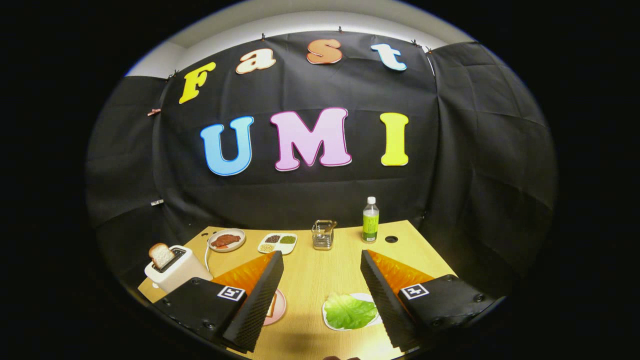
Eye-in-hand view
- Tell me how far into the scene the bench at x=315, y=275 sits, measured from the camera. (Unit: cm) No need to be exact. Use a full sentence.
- Relative to the camera, the bench at x=315, y=275 sits at a depth of 46 centimeters.
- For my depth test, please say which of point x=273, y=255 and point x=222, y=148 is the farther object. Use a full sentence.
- Of the two, point x=273, y=255 and point x=222, y=148, the farther is point x=222, y=148.
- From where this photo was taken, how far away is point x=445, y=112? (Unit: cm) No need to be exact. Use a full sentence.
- The estimated depth of point x=445, y=112 from the camera is 68 centimeters.
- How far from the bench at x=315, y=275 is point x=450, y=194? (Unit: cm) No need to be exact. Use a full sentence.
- As the crow flies, point x=450, y=194 to the bench at x=315, y=275 is 84 centimeters.
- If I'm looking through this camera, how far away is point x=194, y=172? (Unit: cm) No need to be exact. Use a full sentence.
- Along the camera's viewing axis, point x=194, y=172 is 75 centimeters out.
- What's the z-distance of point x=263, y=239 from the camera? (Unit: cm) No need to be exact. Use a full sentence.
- Point x=263, y=239 lies at roughly 68 centimeters from the camera.
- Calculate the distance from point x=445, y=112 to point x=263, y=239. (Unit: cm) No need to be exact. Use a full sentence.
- From point x=445, y=112 to point x=263, y=239 it is 128 centimeters.
